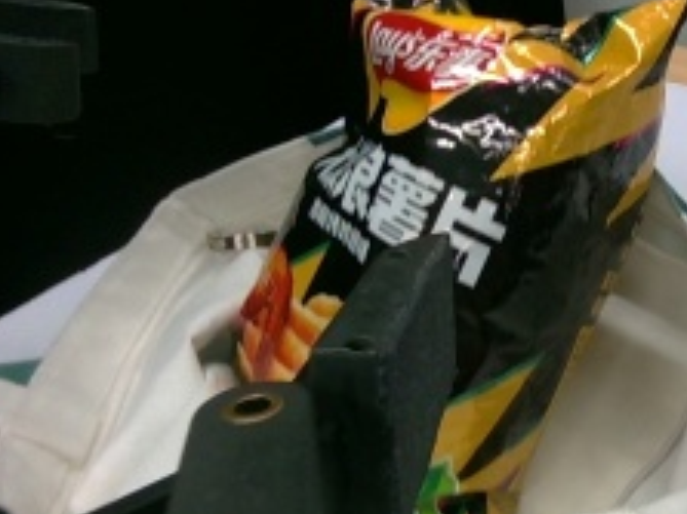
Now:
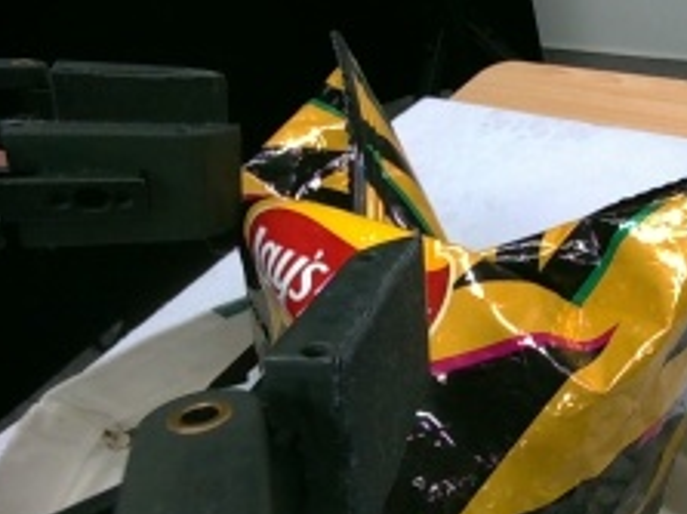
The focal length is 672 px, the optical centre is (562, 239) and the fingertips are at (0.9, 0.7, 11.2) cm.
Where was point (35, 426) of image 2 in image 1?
[162, 216]
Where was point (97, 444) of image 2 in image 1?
[201, 243]
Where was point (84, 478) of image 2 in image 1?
[189, 269]
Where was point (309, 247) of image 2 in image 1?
[413, 27]
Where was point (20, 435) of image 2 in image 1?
[152, 222]
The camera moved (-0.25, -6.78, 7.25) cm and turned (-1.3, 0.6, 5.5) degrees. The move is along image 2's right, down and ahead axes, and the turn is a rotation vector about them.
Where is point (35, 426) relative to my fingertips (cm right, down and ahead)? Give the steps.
In image 1: (162, 216)
Lens distortion: small
Without the rotation = (162, 216) rotated by (1.3, -0.6, -5.5) degrees = (151, 240)
Shift in y = 240 - 426 = -186 px
Pixels from centre = 240 - 239 = 1 px
Depth = (focal length × move down - pixels from centre × move ahead) / shift = (672 × (-6.78) - 1 × 7.25) / (-186) = (-4556.16 - 7.25) / (-186) = -4563.41 / (-186) = 24.5 cm
Right of the camera ≈ -19.4 cm
Down from the camera ≈ 6.9 cm
From the fingertips = (right, down, depth) - fingertips = (-19.4, 6.9, 24.5) - (0.9, 0.7, 11.2) = (-20.3, 6.2, 13.3) cm
Is that point where the fingertips would close? no
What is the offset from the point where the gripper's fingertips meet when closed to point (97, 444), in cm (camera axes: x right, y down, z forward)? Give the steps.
In image 1: (201, 243)
Lens distortion: small
Without the rotation = (201, 243) rotated by (1.3, -0.6, -5.5) degrees = (193, 263)
Shift in y = 263 - 444 = -181 px
Pixels from centre = 263 - 239 = 24 px
Depth = (focal length × move down - pixels from centre × move ahead) / shift = (672 × (-6.78) - 24 × 7.25) / (-181) = (-4556.16 - 174) / (-181) = -4730.16 / (-181) = 26.1 cm
Right of the camera ≈ -18.3 cm
Down from the camera ≈ 8.1 cm
From the fingertips = (right, down, depth) - fingertips = (-18.3, 8.1, 26.1) - (0.9, 0.7, 11.2) = (-19.2, 7.4, 14.9) cm
Is that point where the fingertips would close? no
